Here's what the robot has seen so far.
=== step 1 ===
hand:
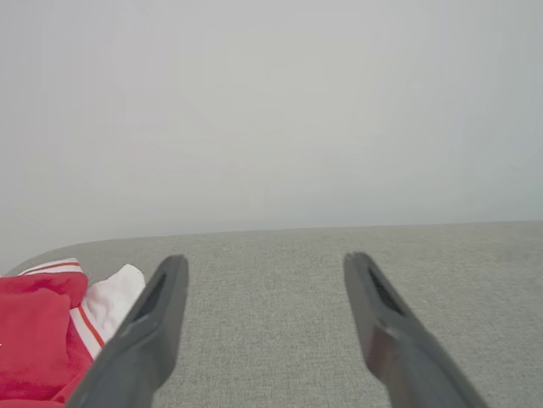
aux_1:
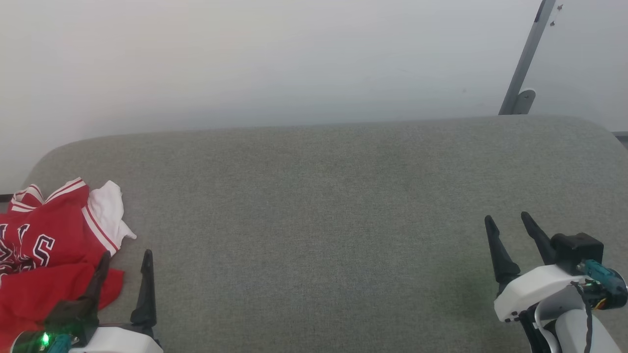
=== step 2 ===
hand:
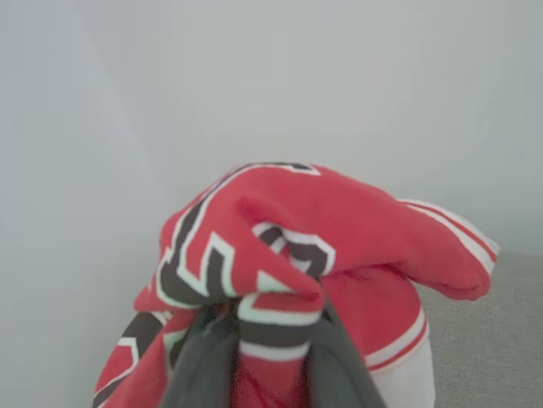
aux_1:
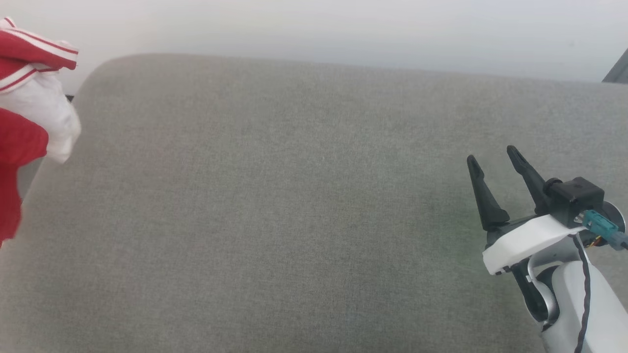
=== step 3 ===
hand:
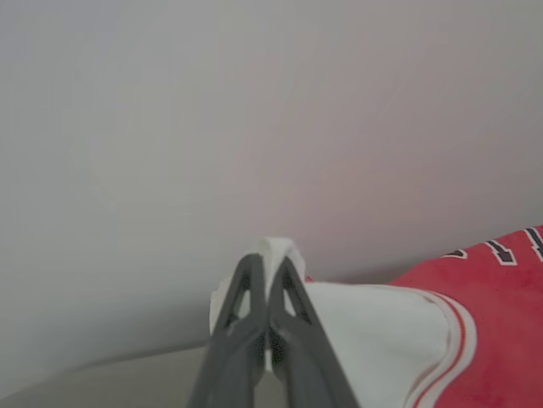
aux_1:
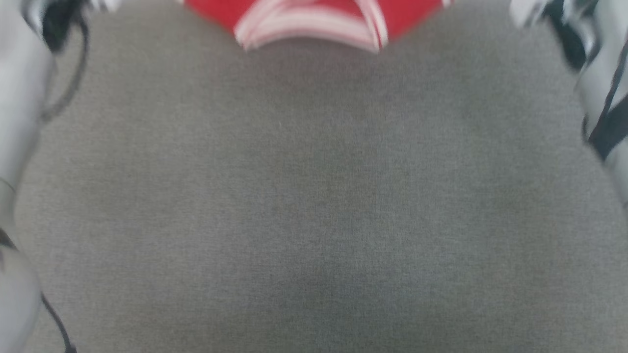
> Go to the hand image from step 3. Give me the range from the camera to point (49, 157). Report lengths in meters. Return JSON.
{"estimate_m": 0.331}
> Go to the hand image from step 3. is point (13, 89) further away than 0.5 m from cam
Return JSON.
{"estimate": false}
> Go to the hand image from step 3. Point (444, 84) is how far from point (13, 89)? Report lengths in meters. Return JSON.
{"estimate_m": 0.340}
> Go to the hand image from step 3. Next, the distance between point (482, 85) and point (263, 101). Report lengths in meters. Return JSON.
{"estimate_m": 0.185}
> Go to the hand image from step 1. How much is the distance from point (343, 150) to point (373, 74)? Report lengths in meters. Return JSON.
{"estimate_m": 0.121}
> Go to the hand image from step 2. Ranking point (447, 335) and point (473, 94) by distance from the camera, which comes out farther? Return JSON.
{"estimate": "point (473, 94)"}
